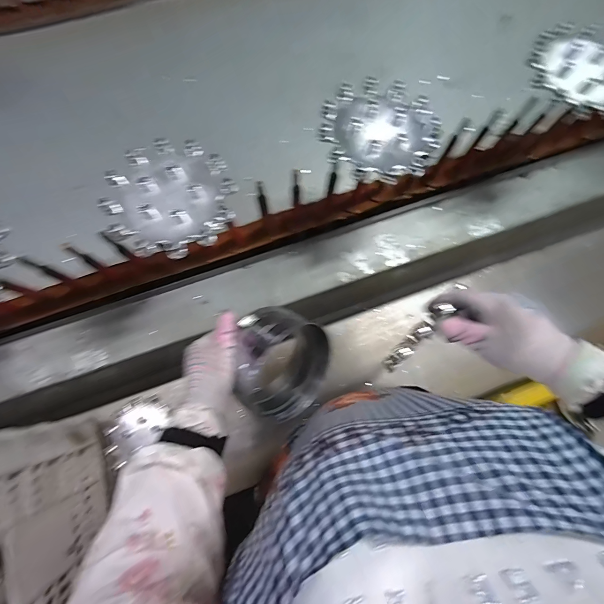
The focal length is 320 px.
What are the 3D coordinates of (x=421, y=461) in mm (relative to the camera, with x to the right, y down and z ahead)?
(77, 103, 208)

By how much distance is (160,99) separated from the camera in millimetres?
689

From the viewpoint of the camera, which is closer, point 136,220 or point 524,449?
point 524,449

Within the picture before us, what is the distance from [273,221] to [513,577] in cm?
47.7

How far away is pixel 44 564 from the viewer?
460 millimetres

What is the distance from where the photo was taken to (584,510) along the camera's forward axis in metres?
0.173

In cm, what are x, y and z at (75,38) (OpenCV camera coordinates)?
(-41.6, -48.5, 59.5)

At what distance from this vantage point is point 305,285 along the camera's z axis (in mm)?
566

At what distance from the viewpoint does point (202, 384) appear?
1.306ft

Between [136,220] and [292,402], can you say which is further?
[292,402]

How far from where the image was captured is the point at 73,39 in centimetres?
59.5

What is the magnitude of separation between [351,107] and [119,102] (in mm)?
519

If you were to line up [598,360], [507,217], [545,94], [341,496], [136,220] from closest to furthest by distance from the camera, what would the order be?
[341,496] < [598,360] < [136,220] < [545,94] < [507,217]

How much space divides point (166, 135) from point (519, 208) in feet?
2.437

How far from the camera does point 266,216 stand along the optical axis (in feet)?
1.698

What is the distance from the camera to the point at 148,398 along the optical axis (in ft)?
2.177

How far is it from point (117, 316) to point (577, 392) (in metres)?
0.607

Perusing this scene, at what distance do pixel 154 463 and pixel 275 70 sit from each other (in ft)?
2.423

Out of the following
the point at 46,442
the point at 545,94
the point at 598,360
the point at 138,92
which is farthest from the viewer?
the point at 138,92

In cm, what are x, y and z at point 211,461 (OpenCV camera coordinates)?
(-10.1, 17.9, 36.2)

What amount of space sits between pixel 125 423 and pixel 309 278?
46.5cm

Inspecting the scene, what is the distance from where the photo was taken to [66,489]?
0.558m

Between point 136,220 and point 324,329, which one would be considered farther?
point 324,329
